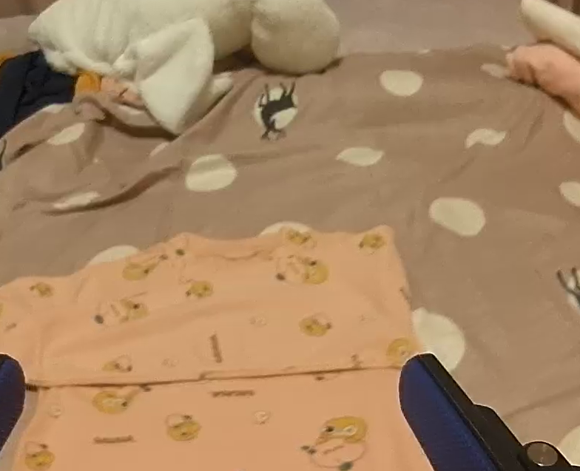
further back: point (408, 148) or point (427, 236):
Point (408, 148)
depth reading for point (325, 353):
36 cm
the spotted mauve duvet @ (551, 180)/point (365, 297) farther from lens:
The spotted mauve duvet @ (551, 180)
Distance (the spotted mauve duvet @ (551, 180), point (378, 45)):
43 cm
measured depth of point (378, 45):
80 cm
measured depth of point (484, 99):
64 cm
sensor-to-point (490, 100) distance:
64 cm
